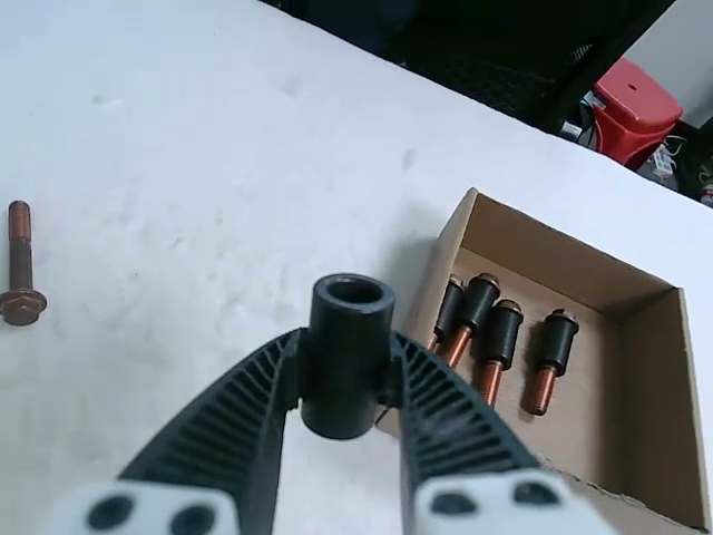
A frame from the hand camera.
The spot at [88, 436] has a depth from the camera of 22.2 centimetres.
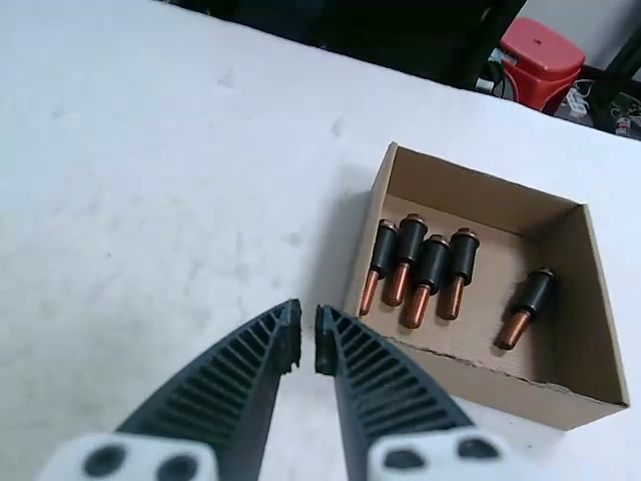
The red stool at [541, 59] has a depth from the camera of 109.8 centimetres.
